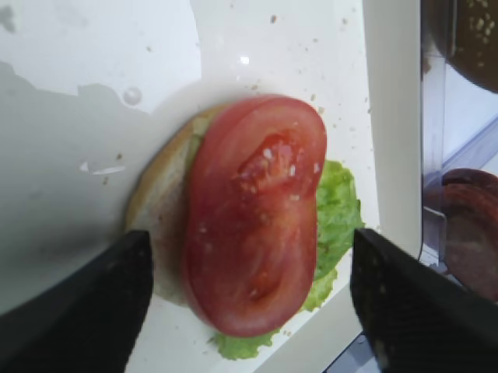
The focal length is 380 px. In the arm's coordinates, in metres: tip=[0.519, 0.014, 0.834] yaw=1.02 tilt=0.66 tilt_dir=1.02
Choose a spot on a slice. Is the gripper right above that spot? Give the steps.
Slice: pixel (254, 214)
Spot straight below the gripper: (227, 237)
Gap right in the image ≈ 0.013 m
Gap up in the image ≈ 0.003 m
Image right, in the arm's axes = (cos(yaw), sin(yaw)) = (cos(1.02), sin(1.02)) = (0.523, 0.852)
Image up, in the arm's axes = (-sin(yaw), cos(yaw)) = (-0.852, 0.523)
Move = gap right * image right + gap up * image up = 0.013 * (0.523, 0.852) + 0.003 * (-0.852, 0.523) = (0.004, 0.013) m
Goal = tip + move = (0.519, 0.014) + (0.004, 0.013) = (0.523, 0.027) m
Length of the move = sqrt(0.004^2 + 0.013^2) = 0.014 m
Lined up (within 0.02 m)? 0.014 < 0.02, so yes
